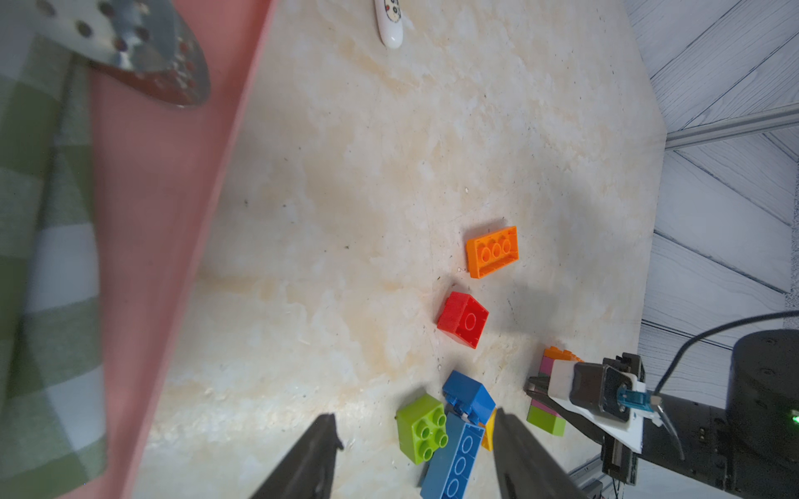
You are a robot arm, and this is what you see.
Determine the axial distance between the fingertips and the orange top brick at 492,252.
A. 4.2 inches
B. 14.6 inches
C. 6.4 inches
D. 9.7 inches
C
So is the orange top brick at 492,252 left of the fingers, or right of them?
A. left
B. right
B
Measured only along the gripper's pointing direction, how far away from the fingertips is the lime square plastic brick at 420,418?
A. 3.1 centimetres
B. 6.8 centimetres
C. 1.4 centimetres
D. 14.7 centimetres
B
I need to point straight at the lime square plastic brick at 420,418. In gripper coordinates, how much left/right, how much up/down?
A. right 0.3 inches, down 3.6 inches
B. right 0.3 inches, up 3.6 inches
A
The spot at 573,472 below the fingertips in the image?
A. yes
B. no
A
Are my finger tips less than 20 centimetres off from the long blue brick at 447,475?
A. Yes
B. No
A
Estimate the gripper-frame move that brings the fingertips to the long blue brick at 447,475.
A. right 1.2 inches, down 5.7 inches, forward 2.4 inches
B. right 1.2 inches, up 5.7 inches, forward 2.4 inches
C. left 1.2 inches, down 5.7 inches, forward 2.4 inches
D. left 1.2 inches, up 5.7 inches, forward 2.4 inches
A
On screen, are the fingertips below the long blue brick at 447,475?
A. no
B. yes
A
